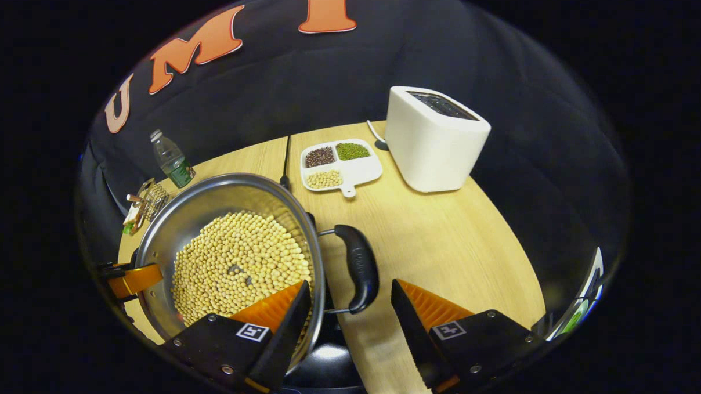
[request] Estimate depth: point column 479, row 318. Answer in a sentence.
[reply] The distance between the lens and point column 479, row 318 is 0.059 m.
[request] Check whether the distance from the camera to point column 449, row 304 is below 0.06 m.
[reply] No
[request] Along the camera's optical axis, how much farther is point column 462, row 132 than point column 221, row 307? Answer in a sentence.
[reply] Point column 462, row 132 sits deeper in the scene than point column 221, row 307, by 0.052 m.
